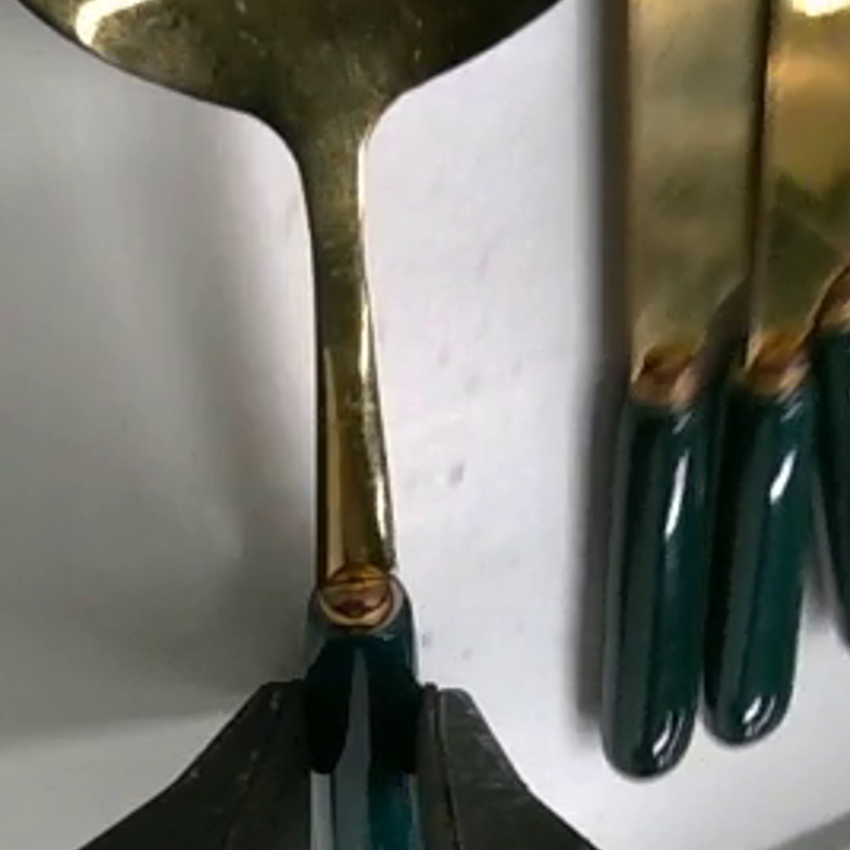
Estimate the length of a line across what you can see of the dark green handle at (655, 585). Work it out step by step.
Real size ≈ 1.2 cm
Endpoints: (610, 583), (705, 588)
Size in pixels = √((705 − 610)² + (588 − 583)²) = 95 px
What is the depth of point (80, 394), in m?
0.108
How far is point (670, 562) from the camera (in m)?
0.153
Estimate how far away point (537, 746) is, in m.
0.191
